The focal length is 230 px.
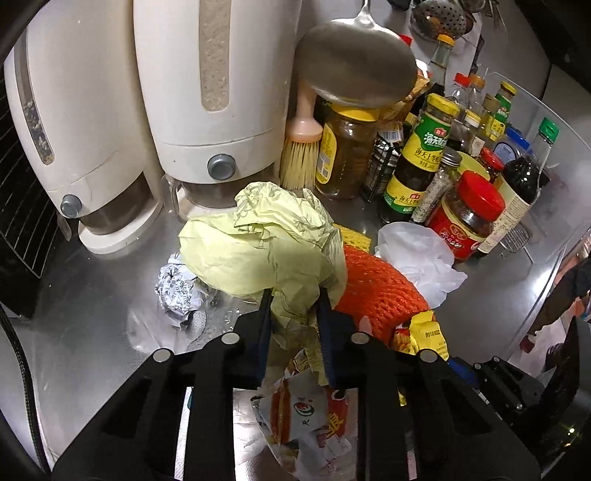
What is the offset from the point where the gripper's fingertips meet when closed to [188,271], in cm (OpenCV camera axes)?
(-8.7, -0.8, 4.1)

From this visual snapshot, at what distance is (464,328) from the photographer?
0.205m

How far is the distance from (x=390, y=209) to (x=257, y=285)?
234 mm

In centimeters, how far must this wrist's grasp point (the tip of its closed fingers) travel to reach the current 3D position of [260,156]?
14.4

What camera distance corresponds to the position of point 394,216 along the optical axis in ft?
0.932

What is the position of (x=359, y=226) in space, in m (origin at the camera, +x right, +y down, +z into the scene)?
(0.084, -0.017, 0.292)

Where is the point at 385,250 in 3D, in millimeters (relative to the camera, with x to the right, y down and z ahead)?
(93, 12, 224)

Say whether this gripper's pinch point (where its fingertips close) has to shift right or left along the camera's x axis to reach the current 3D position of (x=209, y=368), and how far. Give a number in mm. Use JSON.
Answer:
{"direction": "left", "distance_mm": 27}

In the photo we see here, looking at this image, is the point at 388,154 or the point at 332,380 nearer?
the point at 332,380

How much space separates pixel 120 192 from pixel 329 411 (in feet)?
0.884

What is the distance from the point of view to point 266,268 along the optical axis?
106mm

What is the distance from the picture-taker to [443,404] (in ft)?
0.135

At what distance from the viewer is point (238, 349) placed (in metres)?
0.073

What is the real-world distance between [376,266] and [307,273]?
87mm

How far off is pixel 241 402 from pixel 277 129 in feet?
0.838

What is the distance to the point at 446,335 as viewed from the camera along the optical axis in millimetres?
200

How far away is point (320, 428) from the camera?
0.086 meters

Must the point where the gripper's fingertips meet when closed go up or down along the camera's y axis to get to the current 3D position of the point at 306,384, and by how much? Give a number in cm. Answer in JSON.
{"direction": "down", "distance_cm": 4.8}

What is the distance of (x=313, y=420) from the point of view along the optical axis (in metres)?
0.089

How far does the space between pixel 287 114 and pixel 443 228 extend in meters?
0.238

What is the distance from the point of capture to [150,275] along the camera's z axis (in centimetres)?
21.4

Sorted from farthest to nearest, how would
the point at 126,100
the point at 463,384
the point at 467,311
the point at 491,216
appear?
the point at 467,311, the point at 491,216, the point at 126,100, the point at 463,384

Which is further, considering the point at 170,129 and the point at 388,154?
the point at 388,154

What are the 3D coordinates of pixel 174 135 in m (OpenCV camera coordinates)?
(-0.105, -0.090, 0.163)

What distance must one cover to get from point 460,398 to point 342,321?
5.9 cm

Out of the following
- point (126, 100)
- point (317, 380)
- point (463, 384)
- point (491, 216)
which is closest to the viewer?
point (463, 384)

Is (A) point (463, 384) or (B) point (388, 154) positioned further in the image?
(B) point (388, 154)
